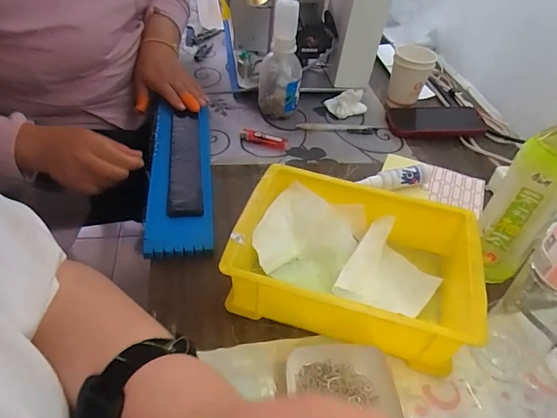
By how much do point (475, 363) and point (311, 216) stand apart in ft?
0.746

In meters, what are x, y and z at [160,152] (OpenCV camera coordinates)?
(-0.172, -0.082, 0.594)

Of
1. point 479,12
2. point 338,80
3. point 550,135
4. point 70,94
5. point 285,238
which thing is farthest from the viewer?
point 479,12

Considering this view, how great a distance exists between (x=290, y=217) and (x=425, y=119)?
0.411 m

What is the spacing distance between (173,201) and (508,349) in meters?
0.407

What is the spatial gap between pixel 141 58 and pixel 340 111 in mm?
360

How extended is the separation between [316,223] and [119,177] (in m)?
0.253

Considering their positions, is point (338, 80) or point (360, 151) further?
point (338, 80)

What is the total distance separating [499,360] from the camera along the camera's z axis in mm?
397

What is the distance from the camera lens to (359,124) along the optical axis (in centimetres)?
71.1

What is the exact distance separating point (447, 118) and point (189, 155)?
472 millimetres

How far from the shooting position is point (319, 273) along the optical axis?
17.54 inches

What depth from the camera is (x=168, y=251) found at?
46.2 cm

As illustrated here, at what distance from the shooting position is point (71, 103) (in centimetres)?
67.3

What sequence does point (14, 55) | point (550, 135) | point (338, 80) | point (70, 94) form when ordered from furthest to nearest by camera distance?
1. point (338, 80)
2. point (70, 94)
3. point (14, 55)
4. point (550, 135)

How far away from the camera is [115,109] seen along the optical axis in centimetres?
72.2

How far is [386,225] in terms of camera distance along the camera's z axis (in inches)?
18.24

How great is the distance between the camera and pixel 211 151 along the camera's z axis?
61.7cm

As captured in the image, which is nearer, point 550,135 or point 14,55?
point 550,135

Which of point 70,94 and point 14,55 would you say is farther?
point 70,94

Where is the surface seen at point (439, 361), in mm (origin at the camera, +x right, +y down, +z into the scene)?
(152, 145, 380)

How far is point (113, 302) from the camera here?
317mm

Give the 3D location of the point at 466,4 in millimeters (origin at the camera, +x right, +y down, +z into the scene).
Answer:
(420, -454, 932)
